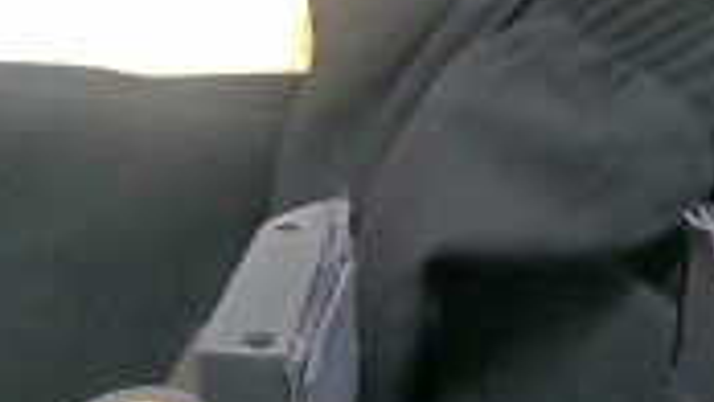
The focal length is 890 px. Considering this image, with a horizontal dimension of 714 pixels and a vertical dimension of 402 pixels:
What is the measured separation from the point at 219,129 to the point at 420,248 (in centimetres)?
7.6

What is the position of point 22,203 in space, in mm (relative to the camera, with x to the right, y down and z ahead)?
(-70, 1, 194)

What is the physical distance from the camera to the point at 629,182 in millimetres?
148

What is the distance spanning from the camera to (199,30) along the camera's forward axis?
22.6 cm

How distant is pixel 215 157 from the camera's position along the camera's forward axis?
0.674ft

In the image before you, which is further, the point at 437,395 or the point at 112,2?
the point at 112,2

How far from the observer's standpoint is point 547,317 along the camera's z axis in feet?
0.541

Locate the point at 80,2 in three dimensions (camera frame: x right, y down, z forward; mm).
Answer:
(-66, -47, 223)

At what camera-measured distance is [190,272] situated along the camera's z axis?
19.6cm

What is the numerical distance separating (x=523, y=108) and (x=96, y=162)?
0.313 ft

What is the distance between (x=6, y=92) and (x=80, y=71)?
1.7cm

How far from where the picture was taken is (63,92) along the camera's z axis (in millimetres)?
206

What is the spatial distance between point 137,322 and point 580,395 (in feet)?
0.305

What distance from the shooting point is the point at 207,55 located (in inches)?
8.75

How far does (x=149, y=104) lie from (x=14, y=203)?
0.036 meters

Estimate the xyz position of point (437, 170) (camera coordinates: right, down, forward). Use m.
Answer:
(0.015, -0.005, 0.159)

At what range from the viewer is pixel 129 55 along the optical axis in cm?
21.7

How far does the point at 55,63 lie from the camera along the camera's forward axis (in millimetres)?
212

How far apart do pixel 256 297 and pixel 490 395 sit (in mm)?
87
